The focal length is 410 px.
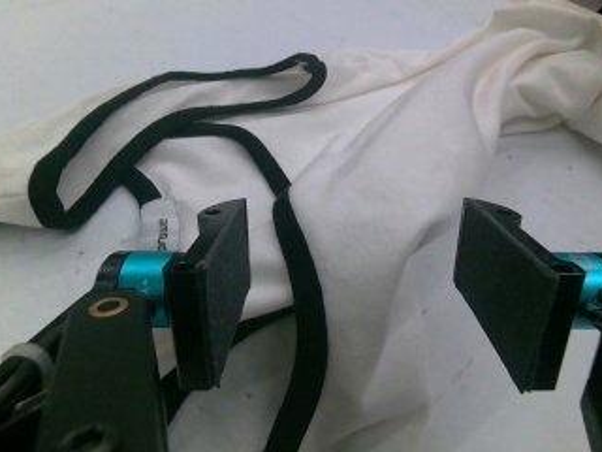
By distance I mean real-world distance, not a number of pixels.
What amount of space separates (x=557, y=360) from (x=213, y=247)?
0.068 m

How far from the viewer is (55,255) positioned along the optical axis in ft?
0.513

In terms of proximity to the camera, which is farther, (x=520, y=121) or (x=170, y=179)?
(x=520, y=121)

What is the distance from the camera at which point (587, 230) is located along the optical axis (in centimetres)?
18.5

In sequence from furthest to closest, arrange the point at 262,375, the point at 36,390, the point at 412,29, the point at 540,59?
the point at 412,29, the point at 540,59, the point at 262,375, the point at 36,390

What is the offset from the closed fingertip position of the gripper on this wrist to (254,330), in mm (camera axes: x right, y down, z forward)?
(-30, 28, 22)

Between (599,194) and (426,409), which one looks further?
(599,194)

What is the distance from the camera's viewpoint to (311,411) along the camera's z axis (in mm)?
105

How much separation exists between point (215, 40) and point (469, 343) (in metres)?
0.235

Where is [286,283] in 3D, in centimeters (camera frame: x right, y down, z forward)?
(-0.5, 1.9, 13.7)

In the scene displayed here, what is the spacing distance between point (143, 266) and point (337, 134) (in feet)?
0.484

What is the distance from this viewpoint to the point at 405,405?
113 mm

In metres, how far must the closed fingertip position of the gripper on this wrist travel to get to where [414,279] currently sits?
0.059

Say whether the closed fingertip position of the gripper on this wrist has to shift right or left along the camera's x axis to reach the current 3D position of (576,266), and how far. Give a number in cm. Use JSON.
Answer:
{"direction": "right", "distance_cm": 3.5}

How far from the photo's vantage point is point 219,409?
126 millimetres

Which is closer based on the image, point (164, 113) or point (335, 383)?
point (335, 383)

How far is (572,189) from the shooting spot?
20.2cm

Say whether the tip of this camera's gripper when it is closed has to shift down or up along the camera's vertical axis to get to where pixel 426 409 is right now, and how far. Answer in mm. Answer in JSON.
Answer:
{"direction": "down", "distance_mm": 50}

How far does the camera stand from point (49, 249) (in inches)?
6.21

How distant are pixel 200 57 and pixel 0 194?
14.1 cm

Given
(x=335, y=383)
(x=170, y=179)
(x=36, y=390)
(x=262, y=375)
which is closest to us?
(x=36, y=390)

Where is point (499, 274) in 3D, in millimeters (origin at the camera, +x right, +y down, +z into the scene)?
(43, 10, 86)

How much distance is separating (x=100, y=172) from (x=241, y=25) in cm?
16.2

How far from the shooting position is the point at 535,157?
21.7cm

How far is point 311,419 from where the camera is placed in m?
0.104

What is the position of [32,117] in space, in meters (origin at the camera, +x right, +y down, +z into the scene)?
(-0.131, -0.053, 0.202)

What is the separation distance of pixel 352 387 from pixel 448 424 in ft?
0.146
